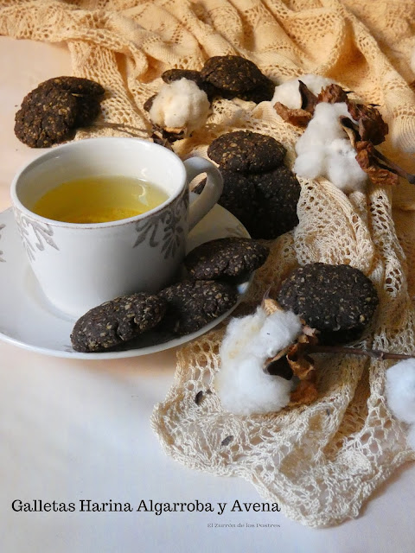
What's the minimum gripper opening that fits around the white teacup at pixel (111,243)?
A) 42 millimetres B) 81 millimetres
B

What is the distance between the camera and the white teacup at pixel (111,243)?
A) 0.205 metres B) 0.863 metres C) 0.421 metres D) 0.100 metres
C

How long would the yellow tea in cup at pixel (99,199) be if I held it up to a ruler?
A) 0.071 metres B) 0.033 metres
A

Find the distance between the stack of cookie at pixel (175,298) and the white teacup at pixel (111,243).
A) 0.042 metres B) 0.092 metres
A

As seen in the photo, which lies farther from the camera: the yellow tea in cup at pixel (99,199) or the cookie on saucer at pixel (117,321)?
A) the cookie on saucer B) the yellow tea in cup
B

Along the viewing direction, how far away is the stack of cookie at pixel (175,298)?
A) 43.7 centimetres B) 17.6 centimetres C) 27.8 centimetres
A

